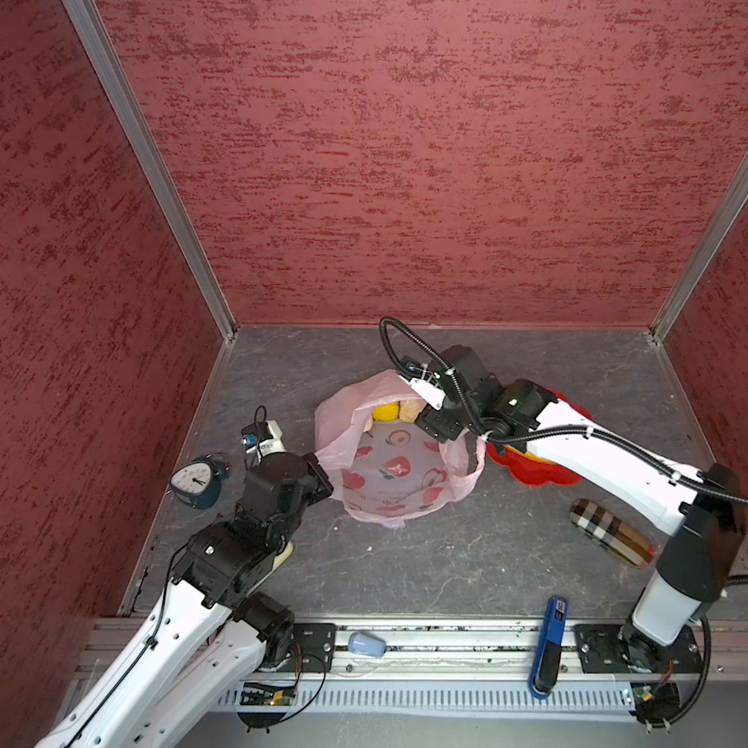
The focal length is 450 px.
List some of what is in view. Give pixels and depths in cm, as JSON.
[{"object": "plaid glasses case", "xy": [614, 535], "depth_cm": 84.5}, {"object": "green alarm clock", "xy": [197, 481], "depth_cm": 90.3}, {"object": "blue black handheld device", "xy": [558, 607], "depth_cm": 76.7}]
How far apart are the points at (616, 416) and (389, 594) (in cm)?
64.2
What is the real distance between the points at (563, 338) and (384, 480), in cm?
62.5
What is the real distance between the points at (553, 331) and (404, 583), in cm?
75.5
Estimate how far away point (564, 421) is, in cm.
53.5
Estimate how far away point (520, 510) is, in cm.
91.6
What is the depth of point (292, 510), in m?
0.559
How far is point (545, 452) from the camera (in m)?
0.550
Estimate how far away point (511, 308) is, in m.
1.219
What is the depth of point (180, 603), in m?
0.472
